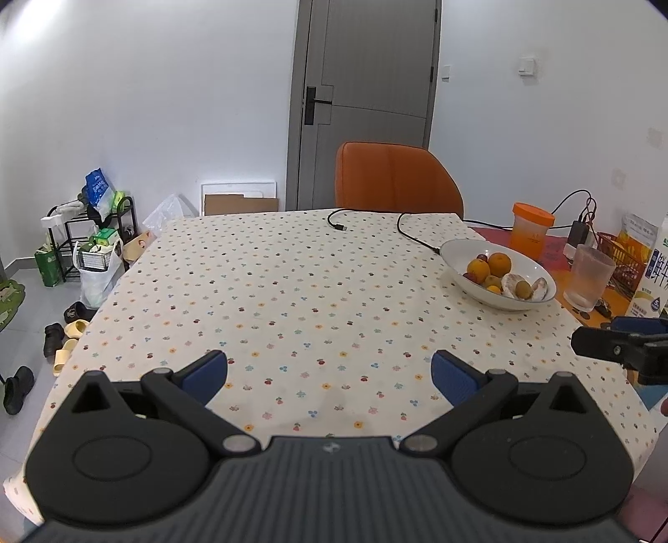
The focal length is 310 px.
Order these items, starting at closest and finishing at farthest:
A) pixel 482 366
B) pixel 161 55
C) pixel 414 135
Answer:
pixel 482 366 → pixel 161 55 → pixel 414 135

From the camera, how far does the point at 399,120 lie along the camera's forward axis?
1.72 m

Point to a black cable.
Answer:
(398,228)

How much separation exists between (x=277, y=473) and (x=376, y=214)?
2.294 feet

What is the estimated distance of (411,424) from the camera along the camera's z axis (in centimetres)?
23.4

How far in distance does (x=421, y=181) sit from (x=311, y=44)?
3.985ft

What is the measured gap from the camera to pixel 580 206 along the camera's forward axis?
0.80m

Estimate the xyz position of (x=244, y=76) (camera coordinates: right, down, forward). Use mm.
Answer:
(-494, -1151, 1448)

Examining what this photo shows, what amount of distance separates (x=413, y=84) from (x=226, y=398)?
1990 mm

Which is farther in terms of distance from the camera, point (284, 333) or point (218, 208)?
point (218, 208)

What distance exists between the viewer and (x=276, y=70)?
4.807 ft

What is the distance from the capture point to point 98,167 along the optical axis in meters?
1.48

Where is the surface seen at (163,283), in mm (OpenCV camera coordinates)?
(-240, 7, 396)

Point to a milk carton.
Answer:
(656,267)

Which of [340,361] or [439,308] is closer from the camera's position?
[340,361]

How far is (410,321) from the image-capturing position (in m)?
0.36

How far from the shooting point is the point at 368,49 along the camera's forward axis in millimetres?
1469

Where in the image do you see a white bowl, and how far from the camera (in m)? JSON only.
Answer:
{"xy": [459, 251], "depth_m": 0.507}

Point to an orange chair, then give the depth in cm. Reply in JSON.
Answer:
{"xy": [397, 180], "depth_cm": 89.5}

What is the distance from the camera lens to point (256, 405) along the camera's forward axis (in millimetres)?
246

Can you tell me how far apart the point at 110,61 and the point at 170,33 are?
1.378 feet
